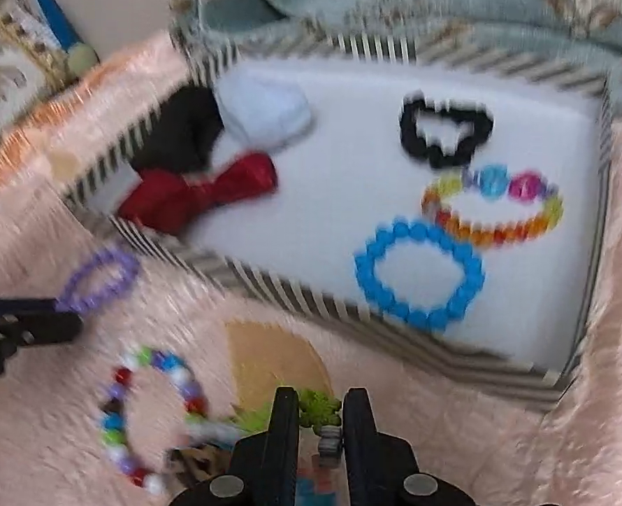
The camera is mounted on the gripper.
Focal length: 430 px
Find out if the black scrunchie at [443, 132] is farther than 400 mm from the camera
No

